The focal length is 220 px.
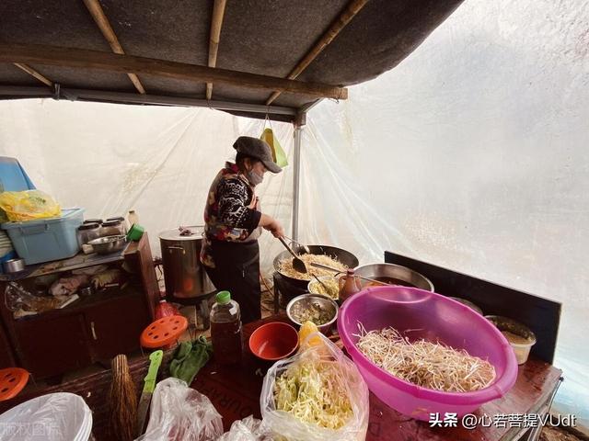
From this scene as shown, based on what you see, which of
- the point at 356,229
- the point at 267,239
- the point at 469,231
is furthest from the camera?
the point at 267,239

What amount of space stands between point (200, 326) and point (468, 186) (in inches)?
136

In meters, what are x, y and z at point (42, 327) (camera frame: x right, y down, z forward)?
(-2.33, 0.99, 2.08)

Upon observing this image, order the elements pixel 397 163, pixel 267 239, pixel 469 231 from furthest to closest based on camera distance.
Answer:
pixel 267 239 → pixel 397 163 → pixel 469 231

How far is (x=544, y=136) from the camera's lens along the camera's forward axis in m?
1.33

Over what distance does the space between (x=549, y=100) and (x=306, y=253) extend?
7.87 feet

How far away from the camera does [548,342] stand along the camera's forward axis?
42.1 inches

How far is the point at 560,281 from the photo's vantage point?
139 cm

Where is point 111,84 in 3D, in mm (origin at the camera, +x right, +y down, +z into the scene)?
(-1896, -1409, 2328)

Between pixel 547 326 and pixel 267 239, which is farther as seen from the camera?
pixel 267 239

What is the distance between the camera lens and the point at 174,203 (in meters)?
3.63

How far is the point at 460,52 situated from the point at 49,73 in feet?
11.5

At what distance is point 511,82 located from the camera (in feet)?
4.67

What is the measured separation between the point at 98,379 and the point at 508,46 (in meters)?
2.87

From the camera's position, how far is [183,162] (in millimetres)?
3564

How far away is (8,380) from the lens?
1217 mm

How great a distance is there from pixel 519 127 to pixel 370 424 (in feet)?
6.08

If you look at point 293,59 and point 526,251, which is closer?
point 526,251

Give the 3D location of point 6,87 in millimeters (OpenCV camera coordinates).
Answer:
(-2717, -1256, 2119)

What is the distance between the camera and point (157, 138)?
3.33 meters

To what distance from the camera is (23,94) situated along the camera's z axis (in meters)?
2.19

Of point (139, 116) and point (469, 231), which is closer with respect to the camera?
point (469, 231)

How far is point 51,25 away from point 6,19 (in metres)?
0.20
